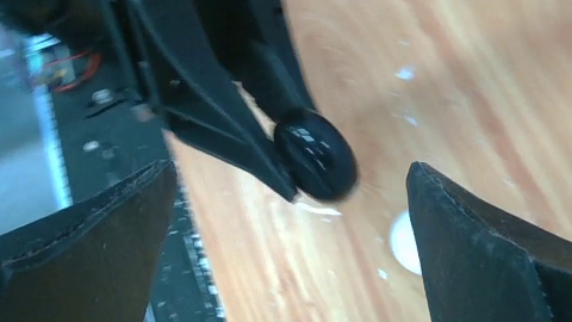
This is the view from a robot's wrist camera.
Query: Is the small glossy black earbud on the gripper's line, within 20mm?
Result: no
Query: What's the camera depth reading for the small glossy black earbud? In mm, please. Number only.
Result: 201
